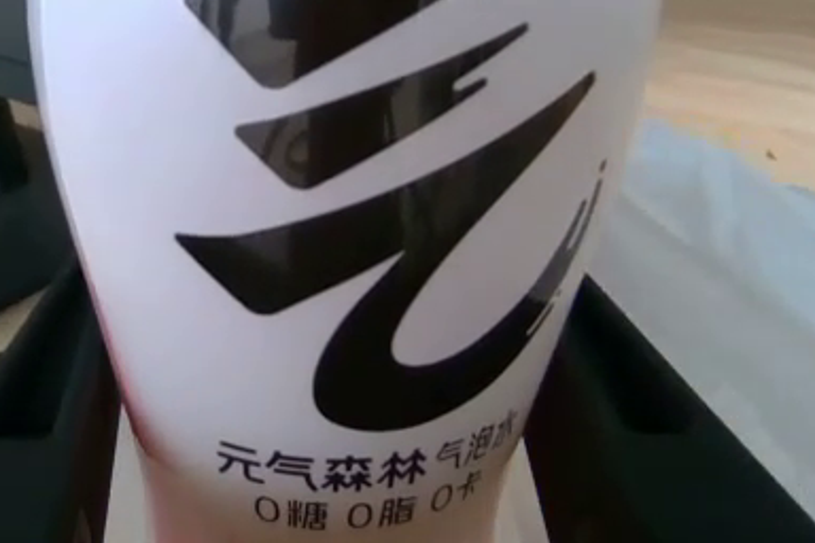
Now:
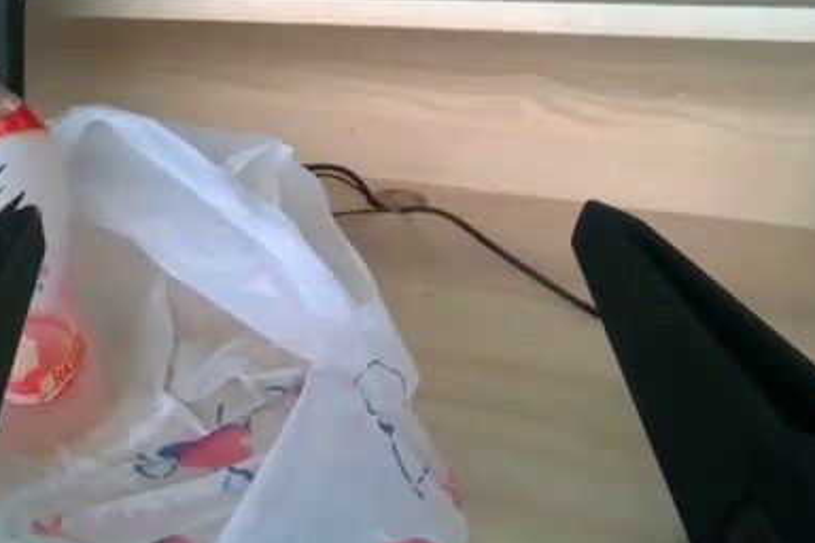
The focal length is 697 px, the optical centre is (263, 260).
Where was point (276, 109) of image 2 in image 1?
[651, 104]
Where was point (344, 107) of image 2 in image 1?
[799, 112]
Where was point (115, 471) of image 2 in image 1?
out of view
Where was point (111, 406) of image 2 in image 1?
out of view
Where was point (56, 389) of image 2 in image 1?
out of view
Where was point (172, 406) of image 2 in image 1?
out of view
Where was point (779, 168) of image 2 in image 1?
out of view
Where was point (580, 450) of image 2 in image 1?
out of view
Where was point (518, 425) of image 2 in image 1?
out of view
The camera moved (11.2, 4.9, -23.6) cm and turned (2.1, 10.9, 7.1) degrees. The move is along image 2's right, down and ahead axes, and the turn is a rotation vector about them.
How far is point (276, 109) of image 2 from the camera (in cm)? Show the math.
In image 1: (651, 104)
Lens distortion: small
With the camera's turn undone = (651, 104) rotated by (-2.1, -10.9, -7.1) degrees = (472, 107)
Parallax in x = 472 - 276 = 196 px
Pixels from centre = 472 - 263 = 209 px
Depth = (focal length * move right - pixels from centre * move ahead) / parallax = (697 * 11.2 - 209 * (-23.6)) / 196 = (7806.4 - (-4932.4)) / 196 = 12738.8 / 196 = 65.0 cm
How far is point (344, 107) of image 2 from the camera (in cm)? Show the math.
In image 1: (799, 112)
Lens distortion: small
With the camera's turn undone = (799, 112) rotated by (-2.1, -10.9, -7.1) degrees = (593, 104)
Parallax in x = 593 - 344 = 249 px
Pixels from centre = 593 - 263 = 330 px
Depth = (focal length * move right - pixels from centre * move ahead) / parallax = (697 * 11.2 - 330 * (-23.6)) / 249 = (7806.4 - (-7788)) / 249 = 15594.4 / 249 = 62.6 cm
